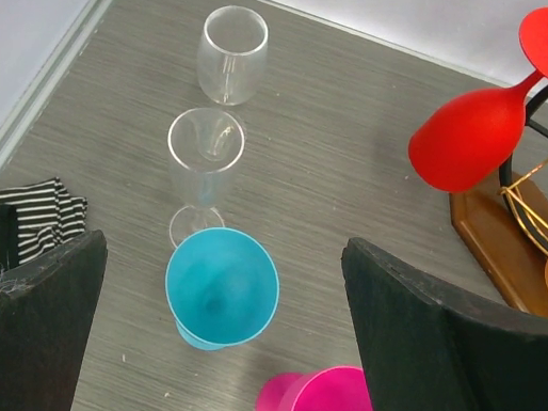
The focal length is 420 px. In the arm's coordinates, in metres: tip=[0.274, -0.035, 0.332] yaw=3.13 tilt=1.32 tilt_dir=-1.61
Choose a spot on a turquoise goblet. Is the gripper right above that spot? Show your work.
Turquoise goblet: at (208, 305)
Going straight down, the gripper lands at: (190, 340)
Error right in the picture ≈ 0.014 m
Error up in the picture ≈ 0.027 m
Picture right, in the arm's axes = (cos(yaw), sin(yaw)) = (cos(3.13), sin(3.13)) = (-1.000, 0.012)
Picture up, in the arm's axes = (-sin(yaw), cos(yaw)) = (-0.012, -1.000)
Move = error right × picture right + error up × picture up = 0.014 × (-1.000, 0.012) + 0.027 × (-0.012, -1.000) = (-0.014, -0.027) m
Target = tip + move = (0.274, -0.035) + (-0.014, -0.027) = (0.260, -0.062) m
Length of the move = √((-0.014)² + (-0.027)²) = 0.030 m
Lined up (within 0.02 m)? 0.030 ≥ 0.02, so no
